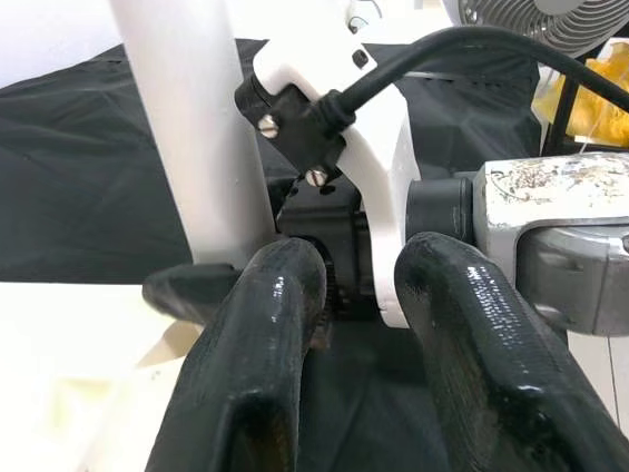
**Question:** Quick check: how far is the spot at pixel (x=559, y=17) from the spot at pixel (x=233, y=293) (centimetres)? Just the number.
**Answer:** 62.5

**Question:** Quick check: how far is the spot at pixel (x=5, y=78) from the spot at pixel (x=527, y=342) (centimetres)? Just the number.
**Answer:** 78.1

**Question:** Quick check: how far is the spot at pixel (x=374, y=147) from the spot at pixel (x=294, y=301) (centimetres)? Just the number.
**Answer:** 7.4

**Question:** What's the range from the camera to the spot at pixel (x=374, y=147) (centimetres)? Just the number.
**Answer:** 13.6

